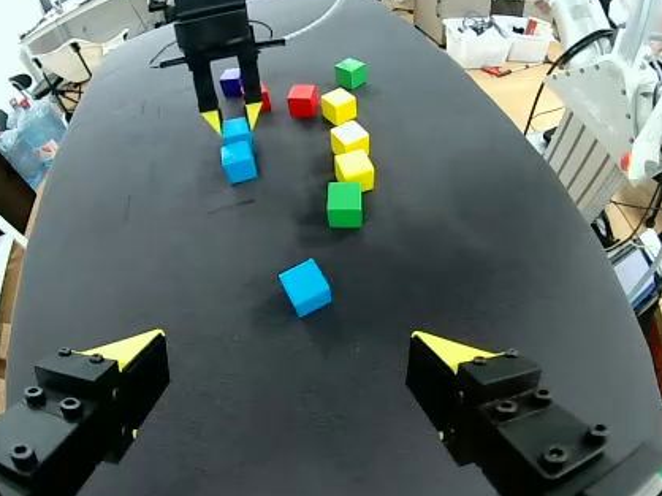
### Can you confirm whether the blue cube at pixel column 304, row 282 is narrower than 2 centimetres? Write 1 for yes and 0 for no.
0

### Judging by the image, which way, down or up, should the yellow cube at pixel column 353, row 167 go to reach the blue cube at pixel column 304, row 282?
down

